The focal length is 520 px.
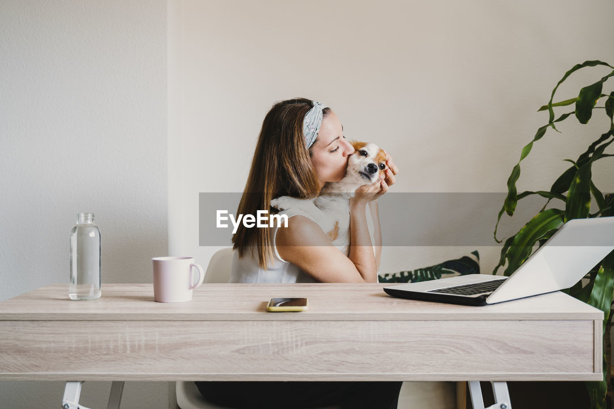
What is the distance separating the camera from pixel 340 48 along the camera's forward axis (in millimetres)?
2059

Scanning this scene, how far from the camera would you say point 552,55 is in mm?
2046

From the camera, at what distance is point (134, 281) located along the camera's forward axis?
1708 mm

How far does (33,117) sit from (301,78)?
0.96m

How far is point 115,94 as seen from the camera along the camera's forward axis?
1.68m

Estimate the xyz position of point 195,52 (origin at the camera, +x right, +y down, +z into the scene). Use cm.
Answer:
(-43, -59, 204)

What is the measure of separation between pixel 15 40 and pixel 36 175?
0.43 metres

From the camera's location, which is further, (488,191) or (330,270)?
(488,191)

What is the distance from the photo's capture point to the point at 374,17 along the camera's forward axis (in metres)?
2.06

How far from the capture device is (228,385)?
1.17 metres

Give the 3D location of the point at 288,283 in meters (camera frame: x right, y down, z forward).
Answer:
(-0.04, 0.19, 1.24)

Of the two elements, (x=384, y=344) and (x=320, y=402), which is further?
(x=320, y=402)

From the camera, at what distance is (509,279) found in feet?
2.95

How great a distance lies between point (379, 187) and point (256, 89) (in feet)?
2.07

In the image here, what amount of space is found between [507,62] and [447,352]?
1.51 metres

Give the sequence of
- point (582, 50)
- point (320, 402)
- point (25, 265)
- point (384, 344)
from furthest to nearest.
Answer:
point (582, 50) → point (25, 265) → point (320, 402) → point (384, 344)

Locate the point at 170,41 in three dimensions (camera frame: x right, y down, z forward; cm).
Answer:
(-45, -54, 173)

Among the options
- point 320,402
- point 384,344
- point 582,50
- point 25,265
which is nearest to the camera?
point 384,344

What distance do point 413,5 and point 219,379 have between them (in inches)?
66.4

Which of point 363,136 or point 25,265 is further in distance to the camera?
point 363,136

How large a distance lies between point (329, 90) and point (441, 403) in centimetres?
121

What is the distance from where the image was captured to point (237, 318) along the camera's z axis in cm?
89

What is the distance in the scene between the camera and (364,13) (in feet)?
6.76
